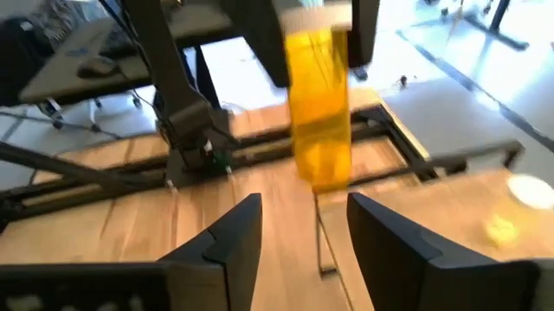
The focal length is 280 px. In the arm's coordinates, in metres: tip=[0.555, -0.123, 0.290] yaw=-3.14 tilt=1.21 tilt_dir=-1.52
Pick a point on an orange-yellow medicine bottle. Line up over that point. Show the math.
Orange-yellow medicine bottle: pixel (319, 104)
Where the gripper would land: below the image
Error right in the image ~ 0.009 m
Error up in the image ~ 0.048 m
Image right, in the arm's axes = (cos(yaw), sin(yaw)) = (cos(-3.14), sin(-3.14)) = (-1.000, -0.002)
Image up, in the arm's axes = (-sin(yaw), cos(yaw)) = (0.002, -1.000)
Move = error right * image right + error up * image up = 0.009 * (-1.000, -0.002) + 0.048 * (0.002, -1.000) = (-0.009, -0.048) m
Goal = tip + move = (0.555, -0.123) + (-0.009, -0.048) = (0.546, -0.171) m
Distance to move = sqrt((-0.009)**2 + (-0.048)**2) = 0.049 m
Lined up before the move (within 0.02 m)? 0.049 >= 0.02, so no
